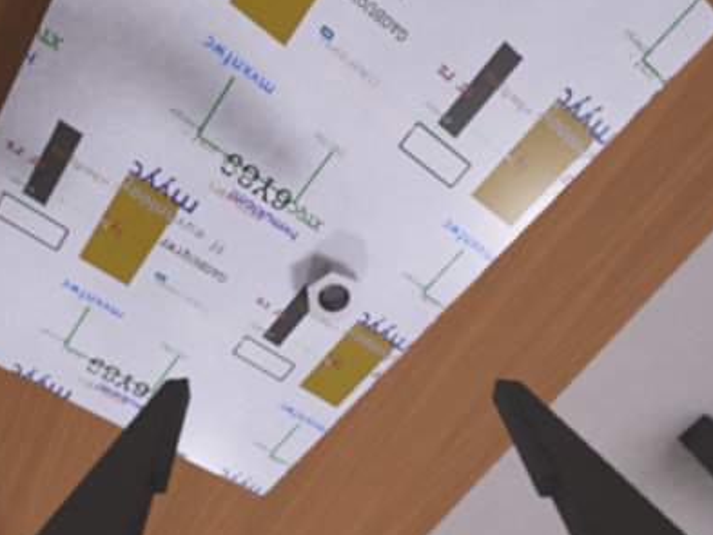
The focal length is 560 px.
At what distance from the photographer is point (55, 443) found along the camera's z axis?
233mm

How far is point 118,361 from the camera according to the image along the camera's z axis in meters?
0.19

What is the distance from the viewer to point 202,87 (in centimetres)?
15.6

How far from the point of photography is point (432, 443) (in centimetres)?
26.1

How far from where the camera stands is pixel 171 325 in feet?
0.60

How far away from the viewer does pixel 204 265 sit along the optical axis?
0.18 meters

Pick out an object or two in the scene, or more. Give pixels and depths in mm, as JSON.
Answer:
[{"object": "book", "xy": [294, 135], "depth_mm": 165}, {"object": "nut", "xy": [334, 305], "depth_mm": 185}]

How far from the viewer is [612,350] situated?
4.222 ft

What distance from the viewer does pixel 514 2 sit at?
160 mm
